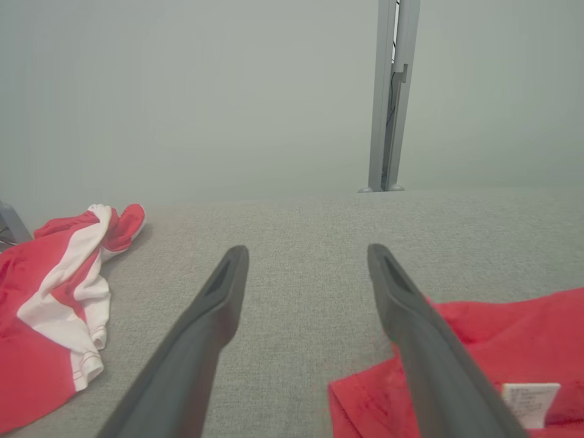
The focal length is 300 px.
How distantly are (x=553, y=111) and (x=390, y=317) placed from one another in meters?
0.784

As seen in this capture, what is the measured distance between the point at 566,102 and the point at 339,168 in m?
0.500

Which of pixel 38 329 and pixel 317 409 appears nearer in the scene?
pixel 317 409

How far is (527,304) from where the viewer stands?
0.198m

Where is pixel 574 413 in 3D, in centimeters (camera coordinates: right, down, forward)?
(13.9, 9.6, 12.7)

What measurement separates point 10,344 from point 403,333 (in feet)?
0.972

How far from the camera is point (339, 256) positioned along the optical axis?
290 mm

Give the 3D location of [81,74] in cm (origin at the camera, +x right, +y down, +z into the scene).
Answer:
(-43.0, -29.6, 63.5)

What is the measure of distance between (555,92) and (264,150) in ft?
2.063

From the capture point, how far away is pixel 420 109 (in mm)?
627

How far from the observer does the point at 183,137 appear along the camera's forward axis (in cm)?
69.0

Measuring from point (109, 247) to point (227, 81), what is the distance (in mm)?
436

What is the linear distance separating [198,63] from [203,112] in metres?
0.093

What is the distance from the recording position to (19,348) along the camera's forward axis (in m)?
0.224

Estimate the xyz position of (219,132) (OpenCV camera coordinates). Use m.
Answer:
(-0.159, -0.189, 0.677)

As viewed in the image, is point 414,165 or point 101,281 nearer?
point 101,281

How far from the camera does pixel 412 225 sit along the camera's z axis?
0.327m

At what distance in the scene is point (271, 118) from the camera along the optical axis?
653mm

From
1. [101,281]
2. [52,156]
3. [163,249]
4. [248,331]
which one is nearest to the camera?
[248,331]

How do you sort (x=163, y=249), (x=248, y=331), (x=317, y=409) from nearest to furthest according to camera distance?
(x=317, y=409), (x=248, y=331), (x=163, y=249)

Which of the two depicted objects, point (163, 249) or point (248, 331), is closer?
point (248, 331)

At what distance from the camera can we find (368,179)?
71.1 centimetres

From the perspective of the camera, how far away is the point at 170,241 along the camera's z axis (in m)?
0.353
